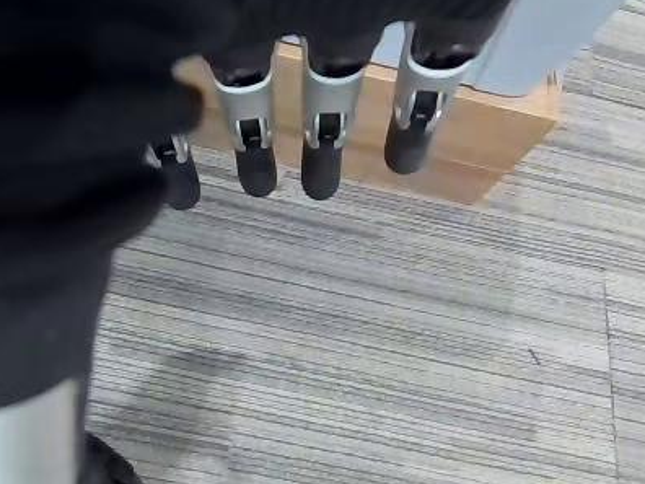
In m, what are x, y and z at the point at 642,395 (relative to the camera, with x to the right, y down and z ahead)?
(0.385, 0.189, 0.673)

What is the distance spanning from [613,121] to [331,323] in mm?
579

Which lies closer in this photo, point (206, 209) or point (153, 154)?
point (153, 154)

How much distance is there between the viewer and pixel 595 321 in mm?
705

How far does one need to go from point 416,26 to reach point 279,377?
1.682 ft

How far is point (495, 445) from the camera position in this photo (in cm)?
60.1

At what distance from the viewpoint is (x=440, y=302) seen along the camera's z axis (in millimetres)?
665

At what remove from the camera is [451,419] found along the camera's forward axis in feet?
1.977

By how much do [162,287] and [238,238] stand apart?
0.377ft

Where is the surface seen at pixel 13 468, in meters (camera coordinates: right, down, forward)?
(-0.038, 0.028, 0.057)

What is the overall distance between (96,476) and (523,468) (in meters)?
0.460

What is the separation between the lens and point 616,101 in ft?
2.957

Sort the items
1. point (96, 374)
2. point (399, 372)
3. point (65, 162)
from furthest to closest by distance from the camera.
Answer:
point (399, 372) > point (96, 374) > point (65, 162)

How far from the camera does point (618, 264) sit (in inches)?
29.71

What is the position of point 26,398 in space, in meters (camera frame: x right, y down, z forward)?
(-0.034, 0.018, 0.055)

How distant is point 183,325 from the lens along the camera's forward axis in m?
0.575

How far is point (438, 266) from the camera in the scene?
27.12 inches

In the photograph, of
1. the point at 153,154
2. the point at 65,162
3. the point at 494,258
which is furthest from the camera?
the point at 494,258

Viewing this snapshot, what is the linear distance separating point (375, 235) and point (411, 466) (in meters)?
0.284

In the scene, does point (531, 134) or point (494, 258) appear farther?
point (494, 258)

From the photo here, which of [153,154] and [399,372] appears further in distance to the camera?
[399,372]

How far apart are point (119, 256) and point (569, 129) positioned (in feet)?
2.266

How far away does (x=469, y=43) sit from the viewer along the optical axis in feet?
0.383
